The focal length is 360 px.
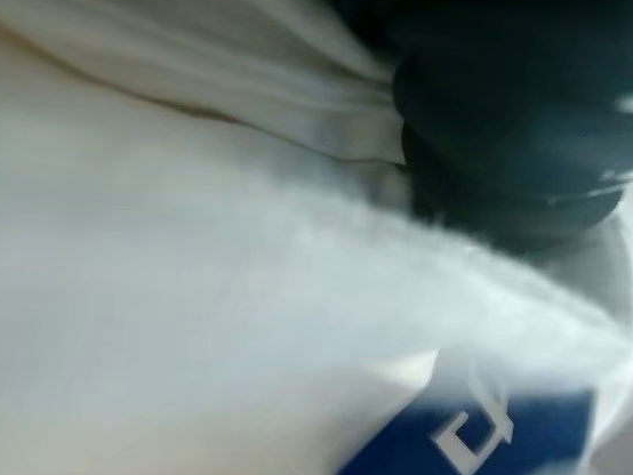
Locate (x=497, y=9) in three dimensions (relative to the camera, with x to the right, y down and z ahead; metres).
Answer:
(0.033, -0.041, 0.065)

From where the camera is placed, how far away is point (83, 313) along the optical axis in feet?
0.331

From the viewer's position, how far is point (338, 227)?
0.122 metres

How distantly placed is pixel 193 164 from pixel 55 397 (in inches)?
2.93

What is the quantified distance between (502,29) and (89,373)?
0.127 metres

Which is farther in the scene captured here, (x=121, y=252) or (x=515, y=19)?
(x=121, y=252)

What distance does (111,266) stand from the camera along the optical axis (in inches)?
4.09

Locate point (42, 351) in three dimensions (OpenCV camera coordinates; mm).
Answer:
(-72, 30, 96)

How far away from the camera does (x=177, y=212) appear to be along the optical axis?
10.9cm

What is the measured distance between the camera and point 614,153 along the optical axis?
0.078m

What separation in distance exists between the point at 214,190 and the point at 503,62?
8.2 centimetres

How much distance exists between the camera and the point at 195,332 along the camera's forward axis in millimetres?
113

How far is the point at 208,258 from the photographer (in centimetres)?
11.2

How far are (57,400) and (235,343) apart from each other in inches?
1.86

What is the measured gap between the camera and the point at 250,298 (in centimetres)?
11.5

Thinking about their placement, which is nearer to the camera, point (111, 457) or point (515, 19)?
point (515, 19)

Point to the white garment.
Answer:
[184, 299]
